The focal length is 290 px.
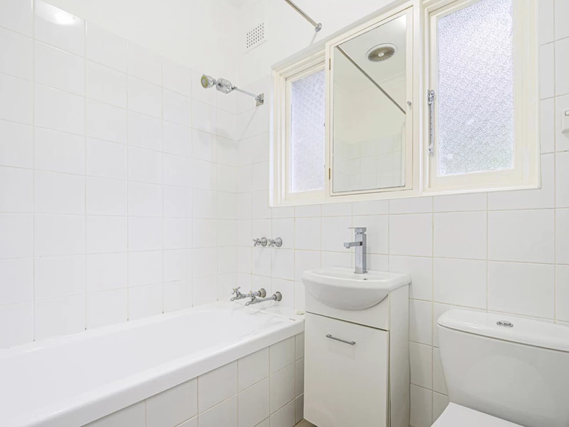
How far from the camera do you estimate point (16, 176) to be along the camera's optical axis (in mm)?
1315

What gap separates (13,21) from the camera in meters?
1.32

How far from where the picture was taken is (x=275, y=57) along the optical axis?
204 centimetres

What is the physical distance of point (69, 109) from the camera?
147 centimetres

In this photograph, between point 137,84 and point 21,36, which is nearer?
point 21,36

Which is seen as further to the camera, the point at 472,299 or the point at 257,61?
the point at 257,61

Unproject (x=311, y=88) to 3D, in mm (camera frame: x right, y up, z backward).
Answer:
(191, 878, -2010)

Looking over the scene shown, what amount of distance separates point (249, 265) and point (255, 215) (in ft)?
1.26

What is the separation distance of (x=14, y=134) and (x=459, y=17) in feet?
7.09

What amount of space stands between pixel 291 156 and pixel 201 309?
48.4 inches

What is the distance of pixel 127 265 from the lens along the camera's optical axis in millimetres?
1666

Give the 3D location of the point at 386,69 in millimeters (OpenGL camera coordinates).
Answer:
(560, 788, -1561)

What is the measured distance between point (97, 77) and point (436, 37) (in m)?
1.79

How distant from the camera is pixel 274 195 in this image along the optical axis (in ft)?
6.84

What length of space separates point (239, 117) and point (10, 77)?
1.33m

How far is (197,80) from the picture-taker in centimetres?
204

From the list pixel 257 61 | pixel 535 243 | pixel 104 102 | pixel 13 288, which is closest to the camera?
pixel 535 243

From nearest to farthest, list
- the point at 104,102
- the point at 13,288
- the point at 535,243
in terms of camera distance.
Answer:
the point at 535,243
the point at 13,288
the point at 104,102

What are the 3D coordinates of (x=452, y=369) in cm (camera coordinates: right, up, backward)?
(61, -56, -103)

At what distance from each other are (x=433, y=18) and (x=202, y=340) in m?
2.21

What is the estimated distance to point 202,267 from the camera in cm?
204

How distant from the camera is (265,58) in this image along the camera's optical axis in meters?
2.11

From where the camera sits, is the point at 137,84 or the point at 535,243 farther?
the point at 137,84
